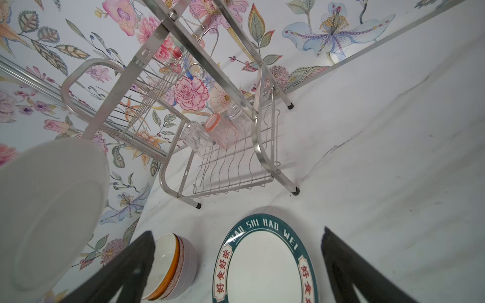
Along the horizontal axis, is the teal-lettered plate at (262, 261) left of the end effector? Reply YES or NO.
NO
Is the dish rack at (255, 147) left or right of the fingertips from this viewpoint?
right
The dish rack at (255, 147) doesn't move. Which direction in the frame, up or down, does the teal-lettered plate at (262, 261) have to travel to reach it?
up
